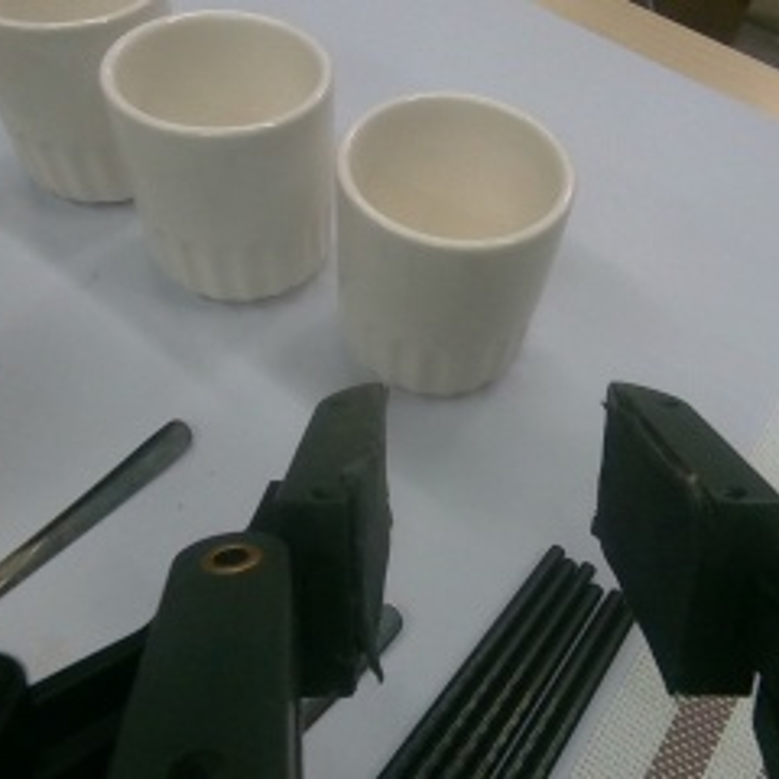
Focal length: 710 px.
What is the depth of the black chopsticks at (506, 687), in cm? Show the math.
Actual span: about 2.9 cm
Opposite edges: (469, 659), (570, 736)
Span in pixels = sqrt((570 - 469)^2 + (736 - 659)^2) = 127 px
Depth = focal length * actual span / span in pixels = 710 * 2.9 / 127 = 16.2 cm
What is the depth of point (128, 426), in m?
0.20
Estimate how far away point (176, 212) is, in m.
0.20
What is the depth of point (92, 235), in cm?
24.7
